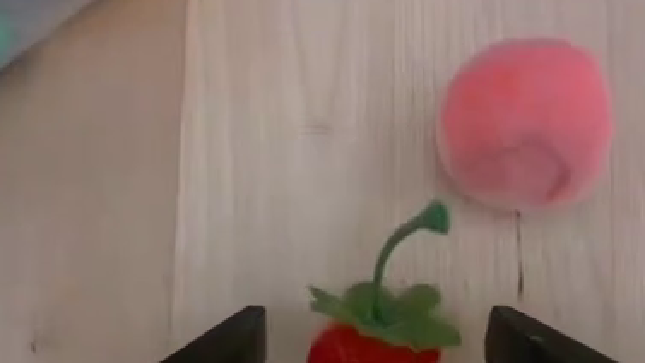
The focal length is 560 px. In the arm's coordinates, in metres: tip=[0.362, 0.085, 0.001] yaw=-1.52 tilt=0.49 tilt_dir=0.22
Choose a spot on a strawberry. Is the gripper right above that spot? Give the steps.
Strawberry: pixel (372, 360)
Spot straight below the gripper: (381, 331)
Offset right in the picture ≈ -0.001 m
Offset up in the picture ≈ -0.005 m
Picture right, in the arm's axes = (cos(yaw), sin(yaw)) = (cos(-1.52), sin(-1.52)) = (0.051, -0.999)
Picture up, in the arm's axes = (-sin(yaw), cos(yaw)) = (0.999, 0.051)
Move = offset right · picture right + offset up · picture up = -0.001 · (0.051, -0.999) + (-0.005) · (0.999, 0.051) = (-0.005, 0.001) m
Goal = tip + move = (0.362, 0.085) + (-0.005, 0.001) = (0.357, 0.086) m
Length of the move = √((-0.005)² + 0.001²) = 0.005 m
Lined up (within 0.02 m)? 0.005 < 0.02, so yes
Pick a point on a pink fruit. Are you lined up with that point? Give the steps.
Pink fruit: pixel (524, 125)
Spot straight below the gripper: (381, 331)
Offset right in the picture ≈ 0.025 m
Offset up in the picture ≈ 0.036 m
Picture right, in the arm's axes = (cos(yaw), sin(yaw)) = (cos(-1.52), sin(-1.52)) = (0.051, -0.999)
Picture up, in the arm's axes = (-sin(yaw), cos(yaw)) = (0.999, 0.051)
Move = offset right · picture right + offset up · picture up = 0.025 · (0.051, -0.999) + 0.036 · (0.999, 0.051) = (0.037, -0.023) m
Goal = tip + move = (0.362, 0.085) + (0.037, -0.023) = (0.399, 0.062) m
Length of the move = √(0.037² + (-0.023)²) = 0.044 m
Lined up (within 0.02 m)? 0.044 ≥ 0.02, so no
